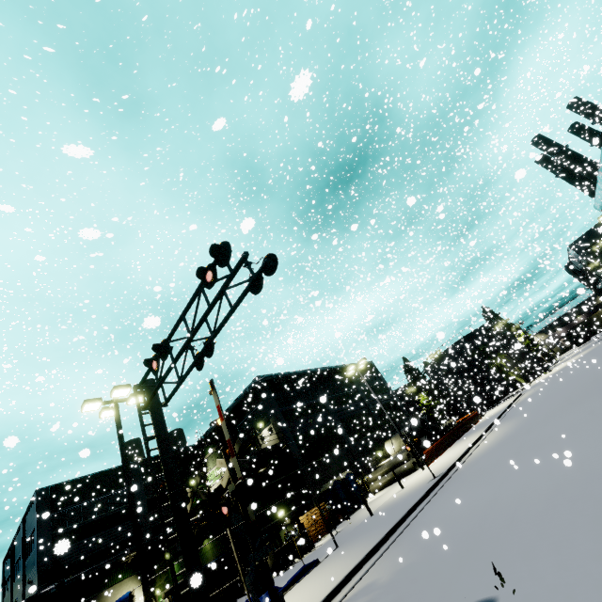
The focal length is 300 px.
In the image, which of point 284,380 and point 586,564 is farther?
point 284,380

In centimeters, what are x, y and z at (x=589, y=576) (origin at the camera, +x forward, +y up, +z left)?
(421, -385, -403)

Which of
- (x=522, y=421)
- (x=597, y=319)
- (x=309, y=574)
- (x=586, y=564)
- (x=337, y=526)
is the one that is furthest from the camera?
(x=597, y=319)

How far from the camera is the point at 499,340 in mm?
56844

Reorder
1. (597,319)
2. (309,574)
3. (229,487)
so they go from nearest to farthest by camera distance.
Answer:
1. (229,487)
2. (309,574)
3. (597,319)

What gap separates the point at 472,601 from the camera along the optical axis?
5.21 metres

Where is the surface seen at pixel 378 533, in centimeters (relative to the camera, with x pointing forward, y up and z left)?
(1263, -977, -326)

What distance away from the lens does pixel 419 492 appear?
1606cm

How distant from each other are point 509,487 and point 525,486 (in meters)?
0.86

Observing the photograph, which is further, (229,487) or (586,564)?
(229,487)

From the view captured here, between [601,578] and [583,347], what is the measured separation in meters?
76.8

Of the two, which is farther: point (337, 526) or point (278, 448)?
point (278, 448)

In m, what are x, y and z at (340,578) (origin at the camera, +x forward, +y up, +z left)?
(9.80, -9.02, -1.27)

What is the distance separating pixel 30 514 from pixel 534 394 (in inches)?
2071

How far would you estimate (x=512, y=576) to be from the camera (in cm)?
522

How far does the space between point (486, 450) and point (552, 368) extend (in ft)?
164

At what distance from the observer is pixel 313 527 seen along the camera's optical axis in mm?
24203

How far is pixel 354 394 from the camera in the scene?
41406 mm

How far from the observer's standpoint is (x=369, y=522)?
53.8 feet

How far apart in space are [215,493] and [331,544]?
1744 cm

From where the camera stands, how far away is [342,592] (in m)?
9.22

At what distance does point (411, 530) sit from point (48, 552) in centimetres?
3255

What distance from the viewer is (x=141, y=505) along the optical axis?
32031 millimetres
